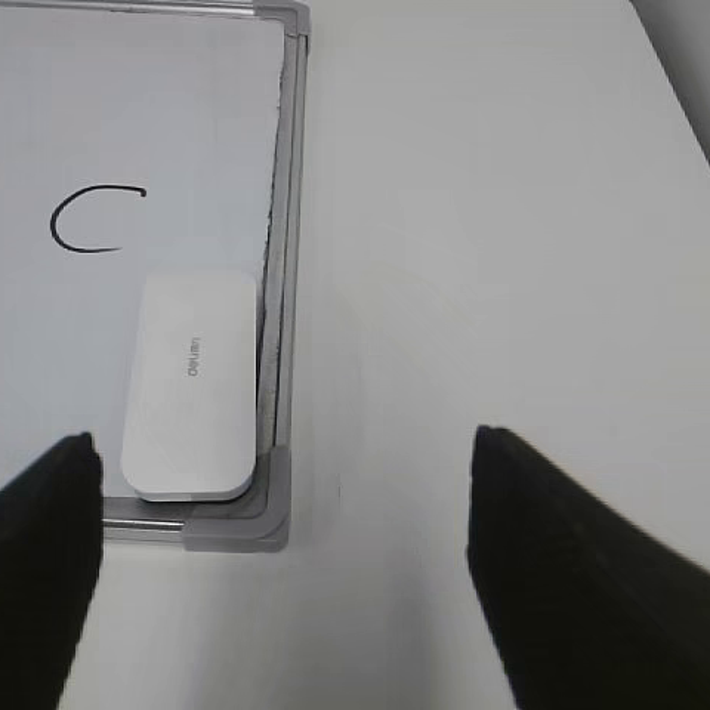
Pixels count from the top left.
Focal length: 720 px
how much further does the gripper need to advance to be level with the eraser
A rough figure will do. Write numbers in words.
Answer: twenty-five centimetres
Please report the left/right offset of the eraser from the gripper. A rough figure will do. Write numbers in words.
Answer: left by five centimetres
